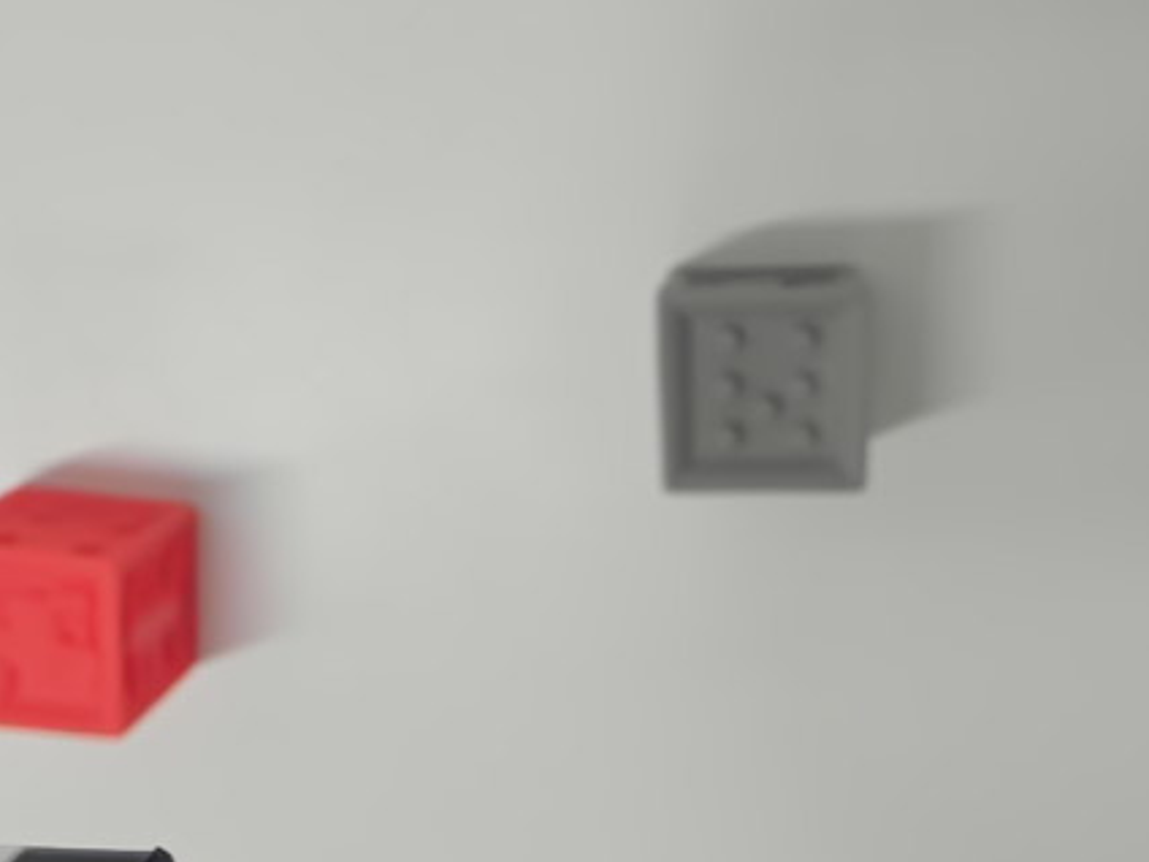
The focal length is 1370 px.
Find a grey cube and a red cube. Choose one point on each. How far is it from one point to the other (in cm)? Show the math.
Grey cube: pixel (768, 345), depth ≈ 35.7 cm
Red cube: pixel (58, 594), depth ≈ 37.7 cm
Difference across the image ≈ 20.4 cm
Depth difference = 37.7 - 35.7 = 2.0 cm
Total distance = √(difference across the image² + depth difference²) = √(20.4² + 2.0²) = 20.5 cm
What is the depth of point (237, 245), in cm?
40.0
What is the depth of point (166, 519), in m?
0.411
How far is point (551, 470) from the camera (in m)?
0.417
